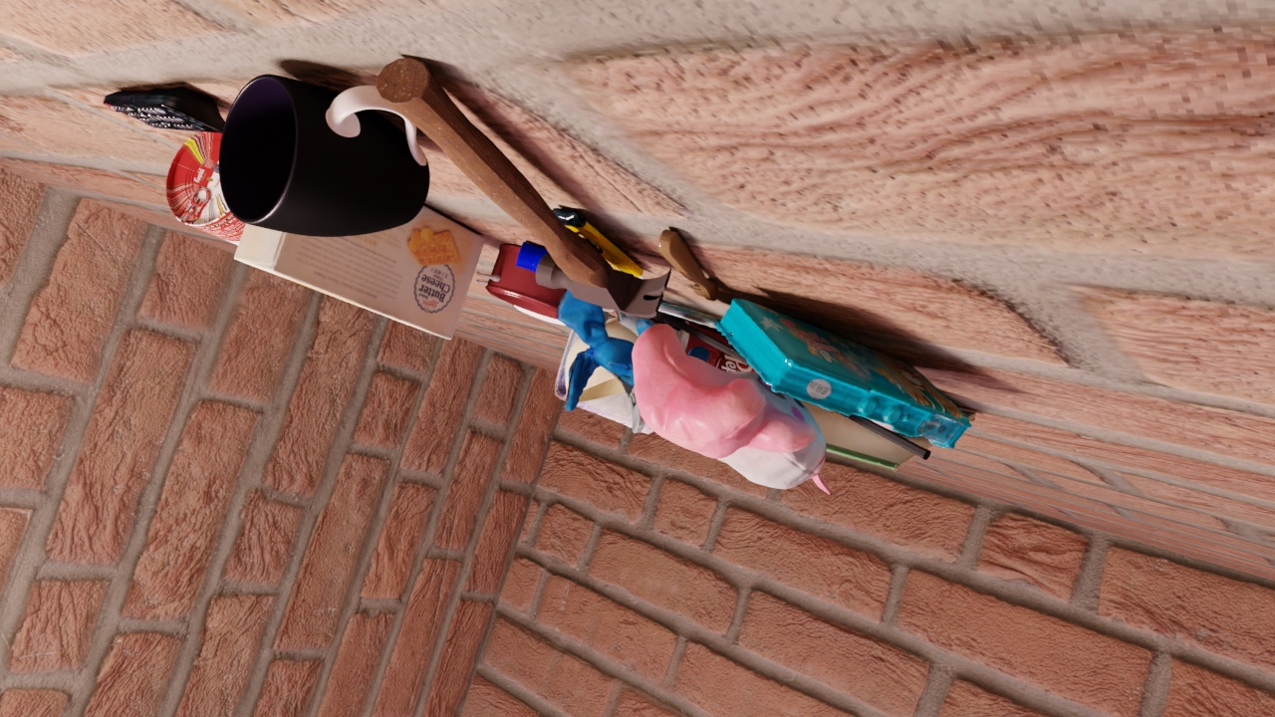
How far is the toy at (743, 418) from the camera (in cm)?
76.1
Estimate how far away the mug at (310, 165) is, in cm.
52.8
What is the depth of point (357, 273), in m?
0.764
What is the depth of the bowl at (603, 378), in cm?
108.0
